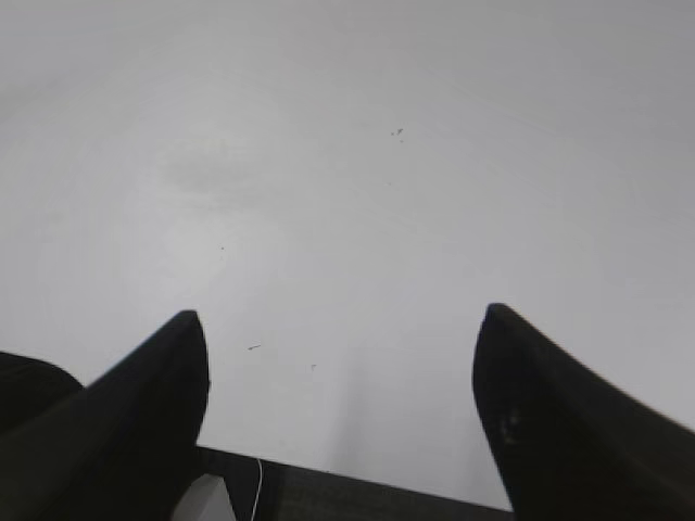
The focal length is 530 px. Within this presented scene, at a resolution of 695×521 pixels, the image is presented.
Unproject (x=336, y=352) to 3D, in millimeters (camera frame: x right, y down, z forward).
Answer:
(-7, 58, 278)

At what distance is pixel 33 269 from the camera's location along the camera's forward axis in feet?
0.91

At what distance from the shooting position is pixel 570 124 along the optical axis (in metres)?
0.30

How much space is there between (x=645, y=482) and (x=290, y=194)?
244 mm

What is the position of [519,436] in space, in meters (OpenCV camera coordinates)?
(0.031, 0.036, 0.098)

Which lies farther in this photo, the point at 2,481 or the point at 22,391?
the point at 22,391

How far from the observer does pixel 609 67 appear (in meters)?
0.31

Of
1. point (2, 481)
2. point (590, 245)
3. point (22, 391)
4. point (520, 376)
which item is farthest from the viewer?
point (590, 245)

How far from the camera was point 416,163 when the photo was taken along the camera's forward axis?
29.5cm

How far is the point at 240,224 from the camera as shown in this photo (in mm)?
286

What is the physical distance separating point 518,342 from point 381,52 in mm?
240

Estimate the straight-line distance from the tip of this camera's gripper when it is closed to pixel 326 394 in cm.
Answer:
16.2

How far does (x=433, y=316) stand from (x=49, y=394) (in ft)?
0.65

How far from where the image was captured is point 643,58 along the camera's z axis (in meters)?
0.31

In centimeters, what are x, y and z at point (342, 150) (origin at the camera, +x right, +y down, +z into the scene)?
(-0.4, -5.0, 29.5)

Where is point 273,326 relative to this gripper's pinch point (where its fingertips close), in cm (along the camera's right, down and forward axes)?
(-3.9, 1.9, 15.7)

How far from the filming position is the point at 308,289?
28.2cm

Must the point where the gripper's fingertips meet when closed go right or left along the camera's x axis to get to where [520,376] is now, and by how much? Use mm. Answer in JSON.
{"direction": "right", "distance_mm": 32}

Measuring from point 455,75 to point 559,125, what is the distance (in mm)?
65

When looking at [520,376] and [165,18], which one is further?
[165,18]

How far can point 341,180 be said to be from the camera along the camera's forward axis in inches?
11.50

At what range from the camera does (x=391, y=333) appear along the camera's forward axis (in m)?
0.28

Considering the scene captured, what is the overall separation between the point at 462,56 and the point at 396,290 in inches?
5.46

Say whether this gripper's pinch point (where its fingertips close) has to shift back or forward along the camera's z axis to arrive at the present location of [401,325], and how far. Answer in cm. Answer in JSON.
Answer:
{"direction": "forward", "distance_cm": 16.0}

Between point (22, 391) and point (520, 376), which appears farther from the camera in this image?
point (22, 391)

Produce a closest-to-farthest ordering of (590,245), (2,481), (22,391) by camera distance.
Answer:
1. (2,481)
2. (22,391)
3. (590,245)

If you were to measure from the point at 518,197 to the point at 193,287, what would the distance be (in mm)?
182
